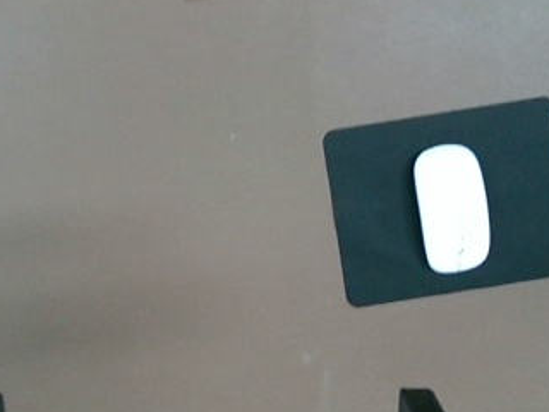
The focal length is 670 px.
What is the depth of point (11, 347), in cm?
61.4
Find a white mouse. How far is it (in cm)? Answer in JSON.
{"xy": [453, 208], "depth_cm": 59.1}
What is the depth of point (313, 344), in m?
0.611
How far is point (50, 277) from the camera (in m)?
0.607
